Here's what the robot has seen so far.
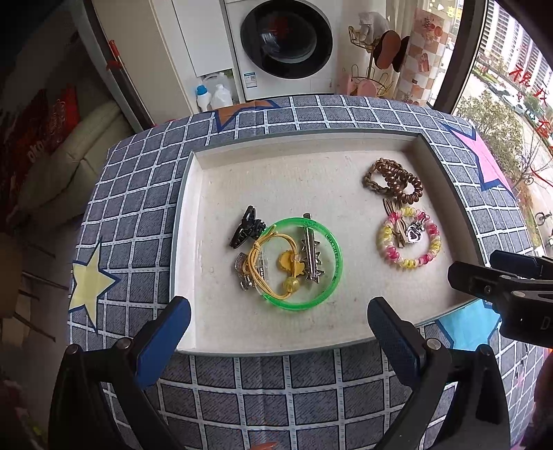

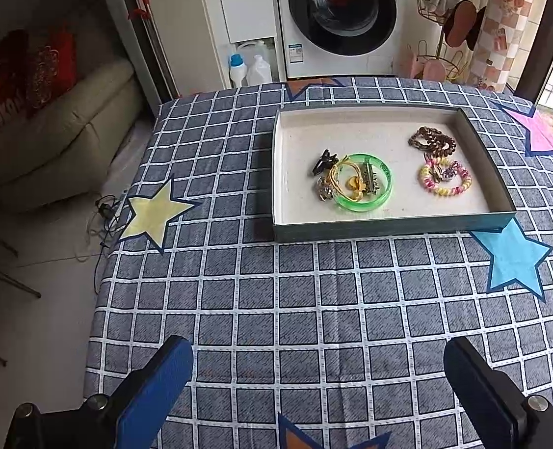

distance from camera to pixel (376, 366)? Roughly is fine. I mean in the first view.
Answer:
15 cm
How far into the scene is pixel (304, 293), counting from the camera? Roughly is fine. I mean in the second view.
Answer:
30 cm
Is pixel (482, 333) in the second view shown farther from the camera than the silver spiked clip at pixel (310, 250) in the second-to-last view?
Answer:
yep
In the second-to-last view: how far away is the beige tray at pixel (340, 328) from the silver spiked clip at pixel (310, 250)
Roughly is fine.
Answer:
7 cm
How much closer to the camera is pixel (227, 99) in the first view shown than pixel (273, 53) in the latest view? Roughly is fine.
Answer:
37 cm
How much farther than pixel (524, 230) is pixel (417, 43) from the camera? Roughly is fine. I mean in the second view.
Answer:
94 cm
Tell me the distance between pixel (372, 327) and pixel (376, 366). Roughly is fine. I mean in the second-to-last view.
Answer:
9 cm
